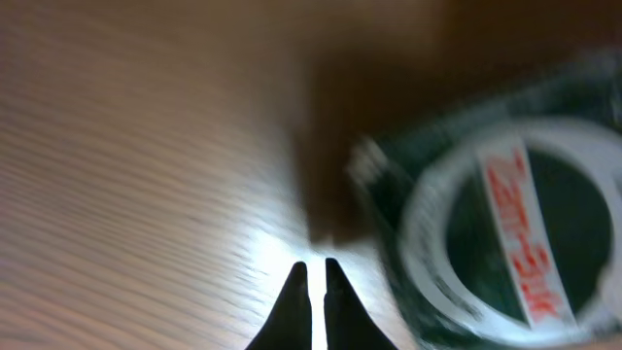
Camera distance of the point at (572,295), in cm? 7.0
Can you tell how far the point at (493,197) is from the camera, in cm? 7.0
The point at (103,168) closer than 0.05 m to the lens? No.
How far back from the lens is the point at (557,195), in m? 0.067
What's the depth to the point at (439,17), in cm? 8.6
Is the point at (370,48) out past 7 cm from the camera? Yes.
